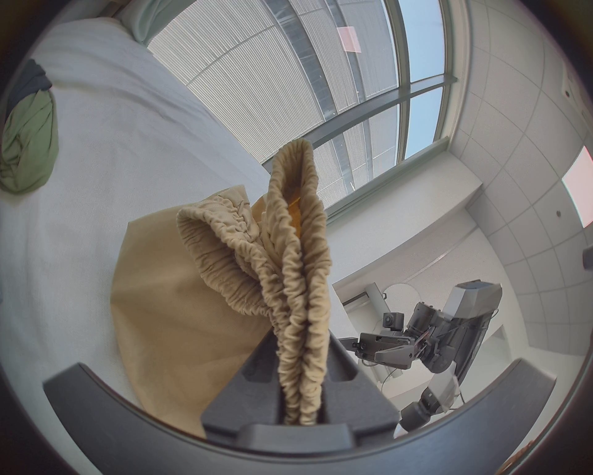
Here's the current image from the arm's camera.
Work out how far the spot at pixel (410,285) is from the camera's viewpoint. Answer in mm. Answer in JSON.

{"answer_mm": 2108}

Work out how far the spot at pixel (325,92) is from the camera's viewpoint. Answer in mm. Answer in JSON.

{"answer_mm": 998}

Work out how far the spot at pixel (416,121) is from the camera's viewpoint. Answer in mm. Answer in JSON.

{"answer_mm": 1428}

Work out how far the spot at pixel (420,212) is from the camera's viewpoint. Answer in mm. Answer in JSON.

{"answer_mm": 1721}

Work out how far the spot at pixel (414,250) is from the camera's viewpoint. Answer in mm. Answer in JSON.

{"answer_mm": 2189}

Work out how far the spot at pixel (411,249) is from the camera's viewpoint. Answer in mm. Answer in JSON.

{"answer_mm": 2203}

